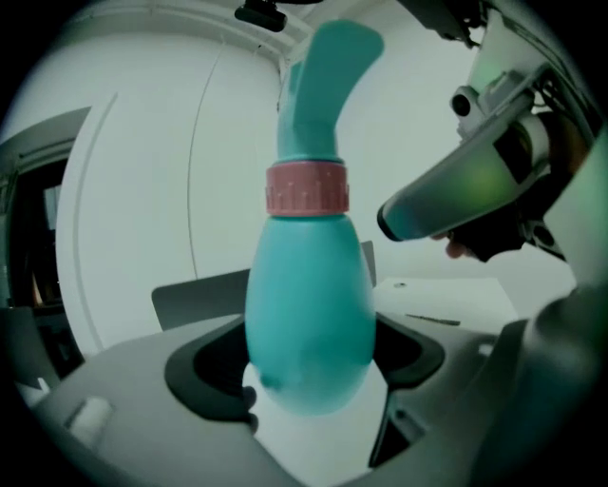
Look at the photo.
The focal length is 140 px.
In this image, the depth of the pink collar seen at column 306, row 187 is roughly 2.4 inches.
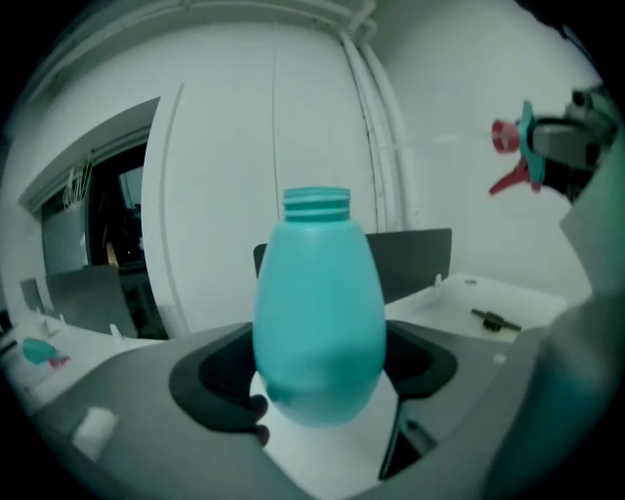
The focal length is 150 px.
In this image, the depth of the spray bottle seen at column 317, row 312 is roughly 2.4 inches.
